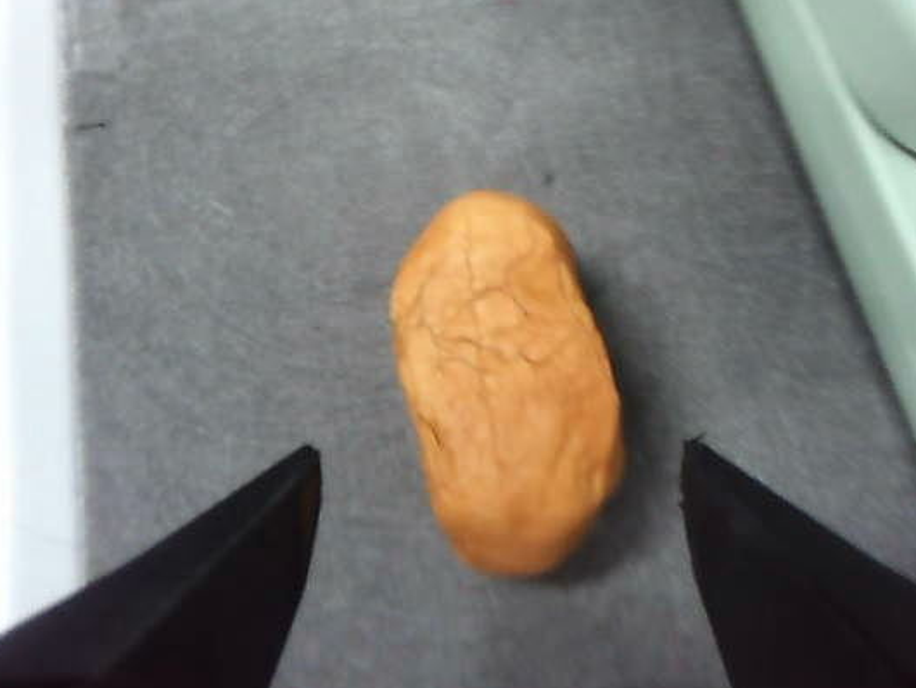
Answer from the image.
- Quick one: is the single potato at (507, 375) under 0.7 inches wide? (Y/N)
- N
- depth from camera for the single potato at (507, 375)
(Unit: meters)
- 0.174 meters
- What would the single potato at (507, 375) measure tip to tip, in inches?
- 3.6 inches
